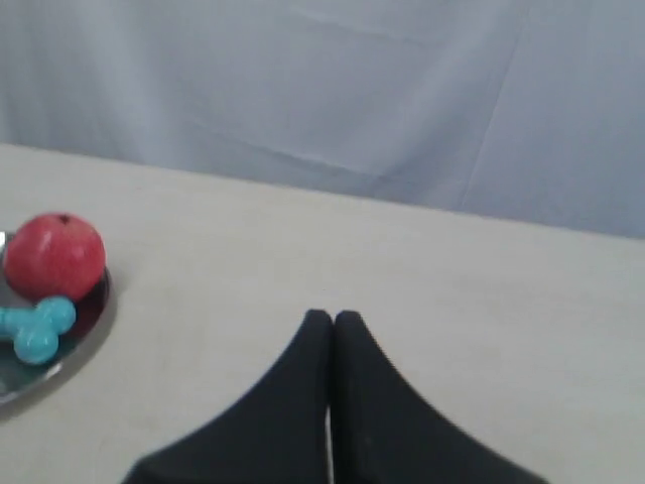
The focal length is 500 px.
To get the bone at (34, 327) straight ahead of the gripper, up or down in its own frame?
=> down
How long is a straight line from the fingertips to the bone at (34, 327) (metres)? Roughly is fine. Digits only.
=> 0.36
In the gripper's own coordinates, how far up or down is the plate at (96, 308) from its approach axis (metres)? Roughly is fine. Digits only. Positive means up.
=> -0.16
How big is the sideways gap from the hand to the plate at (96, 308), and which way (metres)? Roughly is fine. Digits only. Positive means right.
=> -0.20
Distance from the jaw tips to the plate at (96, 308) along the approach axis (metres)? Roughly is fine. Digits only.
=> 0.30
